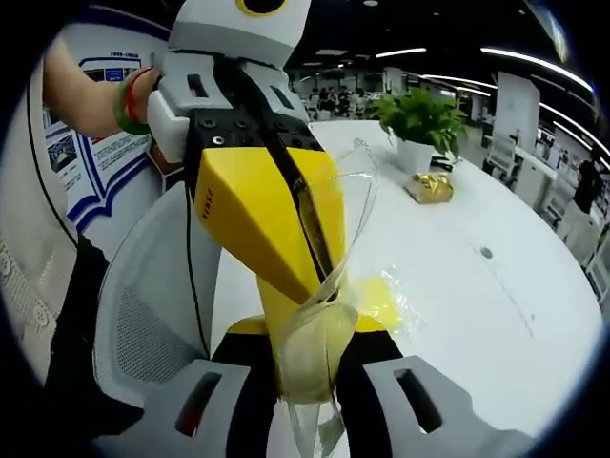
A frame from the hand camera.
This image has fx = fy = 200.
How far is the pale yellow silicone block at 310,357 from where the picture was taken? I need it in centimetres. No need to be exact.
6 cm
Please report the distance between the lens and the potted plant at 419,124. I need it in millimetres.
531 mm
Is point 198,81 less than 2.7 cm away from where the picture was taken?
no
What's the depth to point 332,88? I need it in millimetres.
4612 mm
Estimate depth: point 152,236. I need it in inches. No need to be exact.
11 in
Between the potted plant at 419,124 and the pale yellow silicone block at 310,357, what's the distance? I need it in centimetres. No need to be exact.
71 cm
